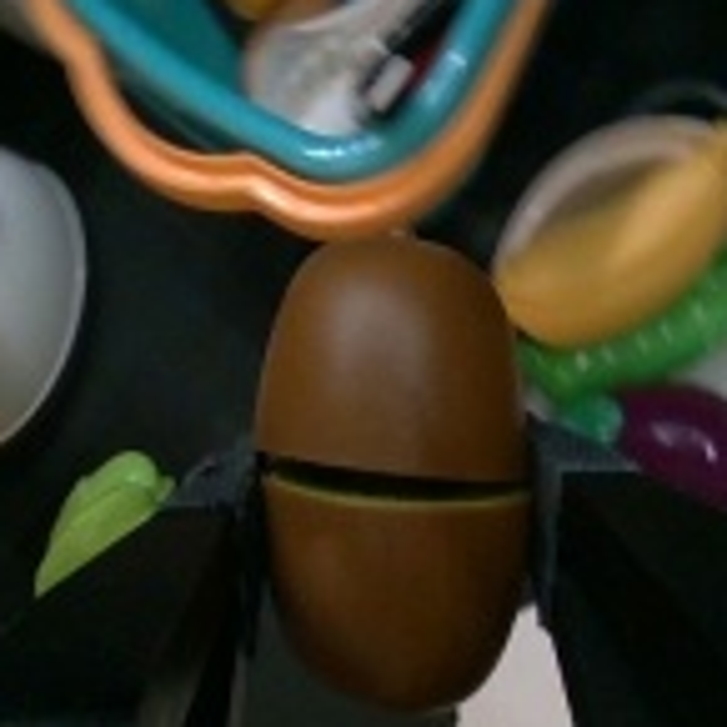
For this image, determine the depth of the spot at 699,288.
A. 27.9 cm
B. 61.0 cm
A
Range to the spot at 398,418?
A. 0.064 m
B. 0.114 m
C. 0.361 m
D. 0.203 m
B
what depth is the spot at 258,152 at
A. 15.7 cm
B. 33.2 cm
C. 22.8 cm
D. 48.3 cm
C
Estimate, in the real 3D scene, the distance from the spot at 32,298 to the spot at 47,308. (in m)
0.008 m
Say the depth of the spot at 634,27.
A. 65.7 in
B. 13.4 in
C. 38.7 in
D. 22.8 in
B
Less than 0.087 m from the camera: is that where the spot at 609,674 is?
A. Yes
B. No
B
